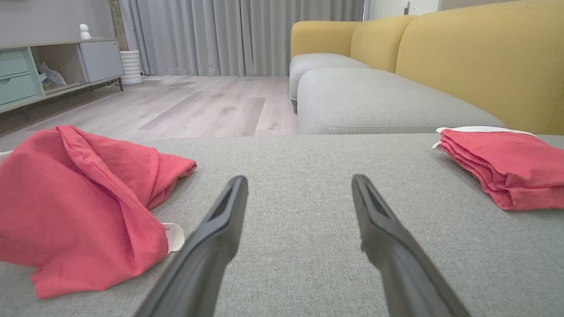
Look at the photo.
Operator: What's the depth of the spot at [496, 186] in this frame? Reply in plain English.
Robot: The camera is 0.276 meters from the spot at [496, 186].
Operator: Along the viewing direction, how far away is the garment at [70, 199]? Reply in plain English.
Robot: 0.215 meters, roughly.
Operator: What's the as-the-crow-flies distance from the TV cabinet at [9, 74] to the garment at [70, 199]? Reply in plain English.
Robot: Roughly 2.082 meters.
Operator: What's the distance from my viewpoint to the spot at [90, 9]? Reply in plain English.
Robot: Maybe 2.686 meters.
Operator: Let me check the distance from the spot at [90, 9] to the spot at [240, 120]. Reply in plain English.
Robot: Looks like 2.224 meters.
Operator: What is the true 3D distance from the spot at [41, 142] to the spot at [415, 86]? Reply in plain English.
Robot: 1.143 meters or so.
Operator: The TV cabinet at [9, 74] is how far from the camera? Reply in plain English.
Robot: Close to 1.600 meters.
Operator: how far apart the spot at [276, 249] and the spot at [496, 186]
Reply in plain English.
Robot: 0.252 meters or so.
